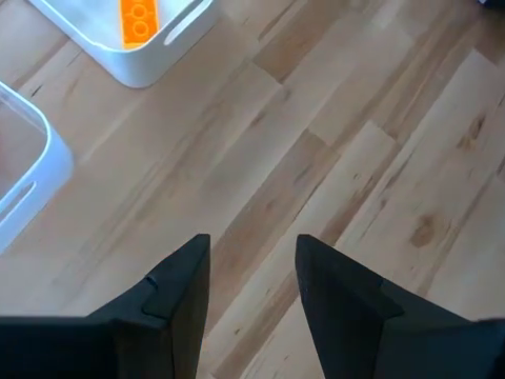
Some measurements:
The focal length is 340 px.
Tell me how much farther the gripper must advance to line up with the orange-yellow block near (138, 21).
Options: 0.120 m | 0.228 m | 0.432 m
0.228 m
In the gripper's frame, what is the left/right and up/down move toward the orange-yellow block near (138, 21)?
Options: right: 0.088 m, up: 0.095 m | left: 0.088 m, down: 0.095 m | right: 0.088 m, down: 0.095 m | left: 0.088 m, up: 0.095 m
left: 0.088 m, up: 0.095 m
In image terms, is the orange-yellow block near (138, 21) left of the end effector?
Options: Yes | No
Yes
